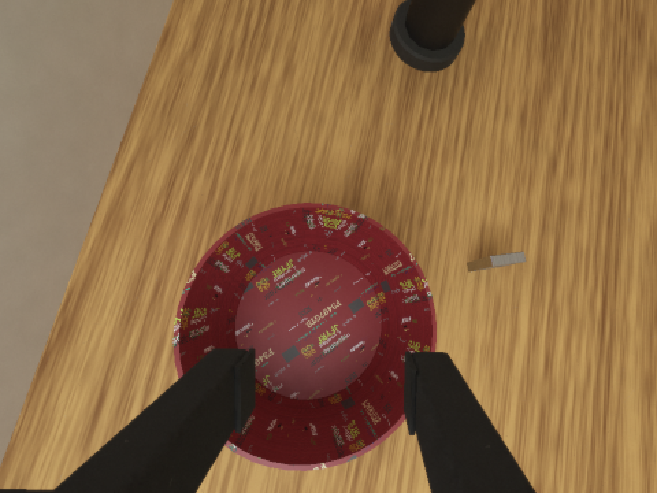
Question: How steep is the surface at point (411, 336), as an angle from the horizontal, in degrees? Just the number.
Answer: 80

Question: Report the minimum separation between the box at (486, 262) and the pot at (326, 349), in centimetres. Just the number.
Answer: 9.2

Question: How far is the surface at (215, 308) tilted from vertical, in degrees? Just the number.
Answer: 13

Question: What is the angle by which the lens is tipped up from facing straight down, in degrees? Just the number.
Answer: 11

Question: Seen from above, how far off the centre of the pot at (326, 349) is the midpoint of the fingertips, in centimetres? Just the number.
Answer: 1.1

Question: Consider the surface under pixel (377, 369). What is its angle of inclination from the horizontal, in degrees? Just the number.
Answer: 73

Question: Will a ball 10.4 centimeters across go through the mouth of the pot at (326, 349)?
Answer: yes

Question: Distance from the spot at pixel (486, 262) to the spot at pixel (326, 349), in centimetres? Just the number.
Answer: 17.9

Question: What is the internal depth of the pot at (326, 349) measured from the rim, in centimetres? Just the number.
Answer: 9.5

